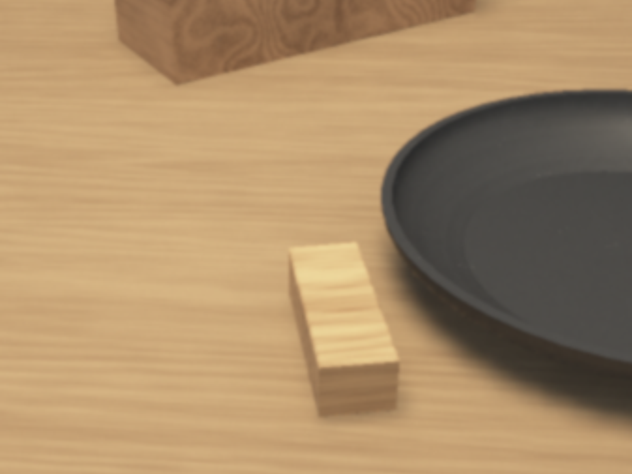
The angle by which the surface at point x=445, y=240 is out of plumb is 67 deg.
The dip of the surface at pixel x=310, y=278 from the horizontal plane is 1 deg.
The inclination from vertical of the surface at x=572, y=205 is 90 deg.
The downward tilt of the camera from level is 32 deg.
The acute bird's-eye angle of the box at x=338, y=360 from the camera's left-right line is 81 deg.
